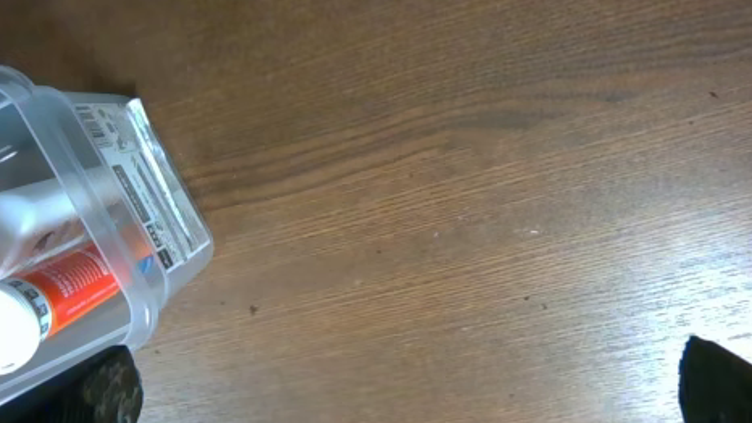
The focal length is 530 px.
(1) Give the horizontal offset in the image from the fingertips to the white bottle seen at 15,226. Reply in plain English.
Solution: It's 15.9 centimeters to the left.
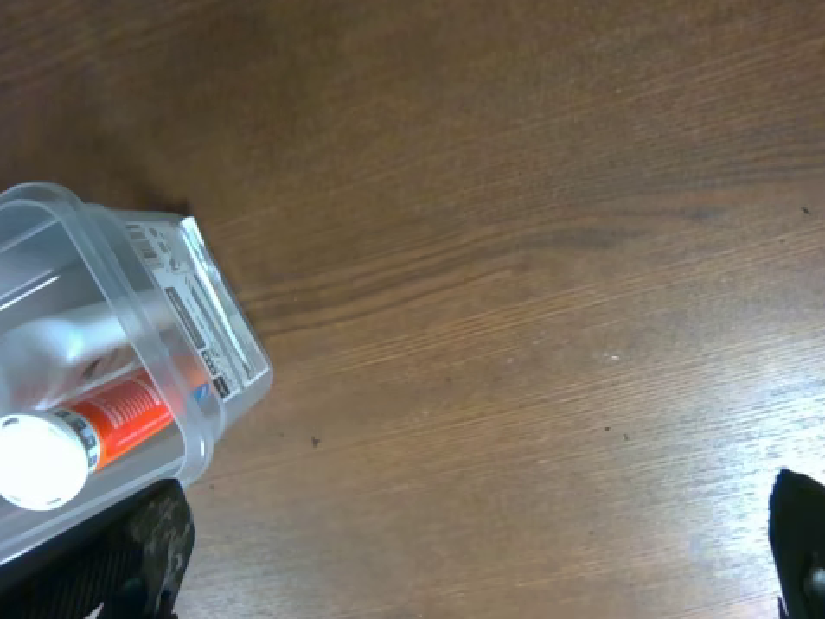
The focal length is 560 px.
(2) Give the horizontal offset in the image from the fingertips to the white bottle seen at 61,353. Reply in plain English.
Solution: It's 15.9 centimeters to the left.
